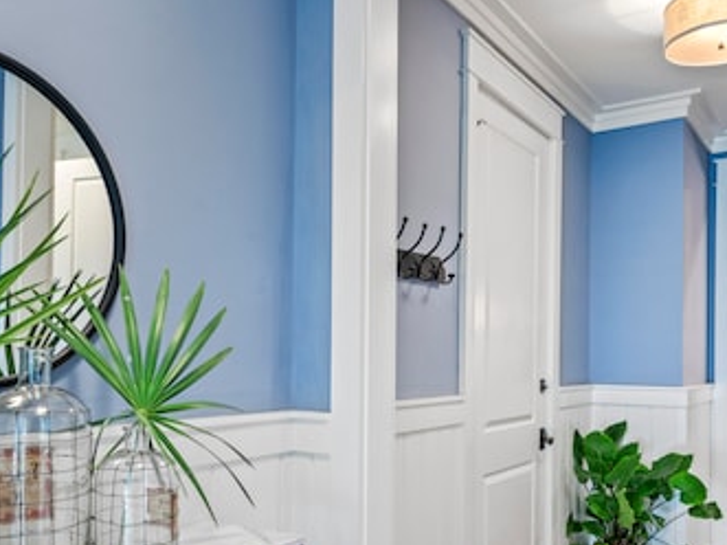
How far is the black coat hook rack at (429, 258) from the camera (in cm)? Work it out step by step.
Edge pixels: (428, 222), (428, 285)
True size ≈ 19.9 cm
Size in the image = 285 − 222 = 63 px
Focal length ≈ 730 px
Depth = focal length × true size ÷ size in the image = 730 × 19.9 ÷ 63 = 230.6 cm
